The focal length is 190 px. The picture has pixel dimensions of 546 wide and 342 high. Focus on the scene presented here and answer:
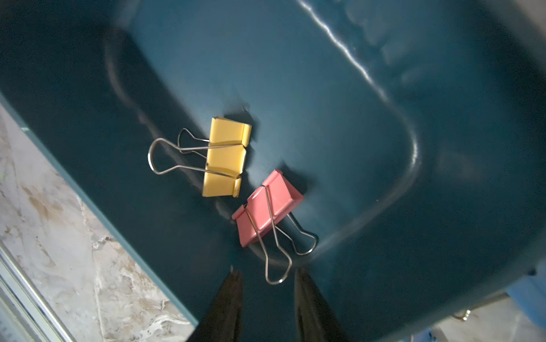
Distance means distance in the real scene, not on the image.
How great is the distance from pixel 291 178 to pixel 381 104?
2.74 inches

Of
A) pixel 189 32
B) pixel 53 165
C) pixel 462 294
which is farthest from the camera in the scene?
pixel 189 32

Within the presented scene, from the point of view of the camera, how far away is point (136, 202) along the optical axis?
0.375 ft

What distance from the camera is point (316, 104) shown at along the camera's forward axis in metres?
0.122

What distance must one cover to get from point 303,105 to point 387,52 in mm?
51

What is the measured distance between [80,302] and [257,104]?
12.09 inches

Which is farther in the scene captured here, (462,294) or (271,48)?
(271,48)

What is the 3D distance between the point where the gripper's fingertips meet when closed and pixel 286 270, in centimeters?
6.2

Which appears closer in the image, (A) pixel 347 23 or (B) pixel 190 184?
(A) pixel 347 23

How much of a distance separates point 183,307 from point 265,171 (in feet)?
0.288

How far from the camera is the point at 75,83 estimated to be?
127 millimetres

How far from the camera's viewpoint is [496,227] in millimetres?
75

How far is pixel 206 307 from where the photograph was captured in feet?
0.350

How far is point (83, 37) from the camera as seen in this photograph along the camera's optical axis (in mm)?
132

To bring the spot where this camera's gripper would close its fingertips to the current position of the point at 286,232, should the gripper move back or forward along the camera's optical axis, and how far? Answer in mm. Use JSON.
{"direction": "forward", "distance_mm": 53}

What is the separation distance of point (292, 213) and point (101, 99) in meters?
0.156

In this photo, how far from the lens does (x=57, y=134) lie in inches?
4.16

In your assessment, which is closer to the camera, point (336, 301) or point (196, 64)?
point (336, 301)

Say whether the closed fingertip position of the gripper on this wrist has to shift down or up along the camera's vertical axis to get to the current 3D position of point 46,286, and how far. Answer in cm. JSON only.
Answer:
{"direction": "down", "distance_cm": 8.6}

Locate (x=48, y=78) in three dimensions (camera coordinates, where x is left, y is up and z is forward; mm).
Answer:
(135, 52, 117)

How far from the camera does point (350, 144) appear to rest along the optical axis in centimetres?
12.3

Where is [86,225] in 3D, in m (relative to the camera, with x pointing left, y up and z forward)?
(0.193, -0.054, 0.202)

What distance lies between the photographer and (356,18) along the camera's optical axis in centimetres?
10.5

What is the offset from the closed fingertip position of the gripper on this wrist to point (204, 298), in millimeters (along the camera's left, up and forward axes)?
(37, -17, 14)

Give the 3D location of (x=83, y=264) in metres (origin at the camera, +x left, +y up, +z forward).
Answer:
(0.209, -0.099, 0.215)

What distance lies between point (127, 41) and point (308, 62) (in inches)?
5.32

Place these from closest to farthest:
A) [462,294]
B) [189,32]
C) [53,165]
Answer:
[462,294] < [53,165] < [189,32]
